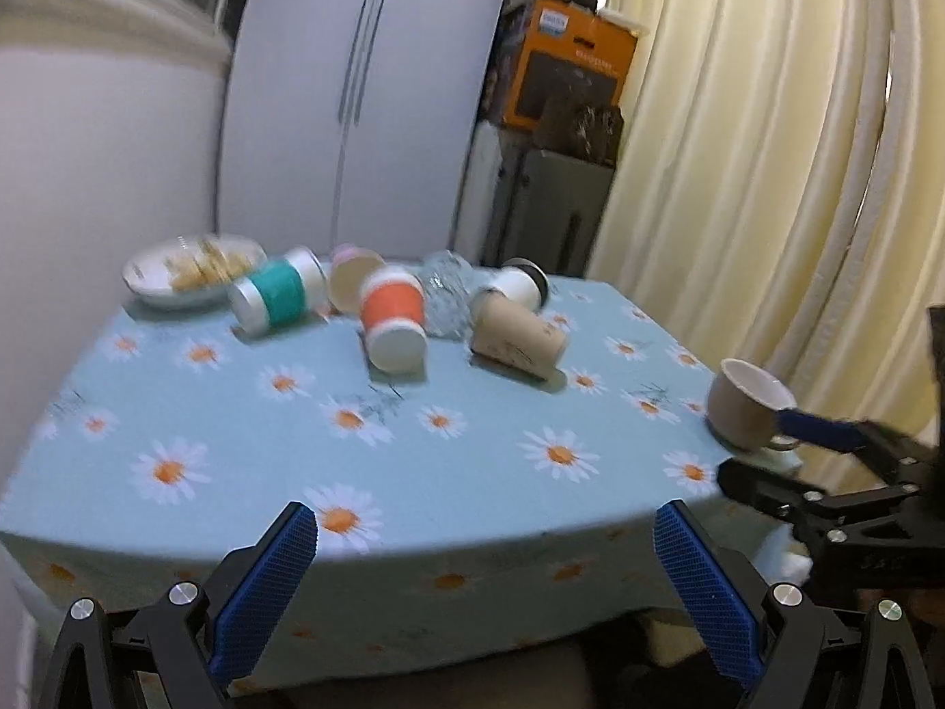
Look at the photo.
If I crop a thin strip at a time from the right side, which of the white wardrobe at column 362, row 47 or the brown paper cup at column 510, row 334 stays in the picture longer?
The white wardrobe.
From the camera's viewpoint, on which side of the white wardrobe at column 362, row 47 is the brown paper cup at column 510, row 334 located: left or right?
Right.
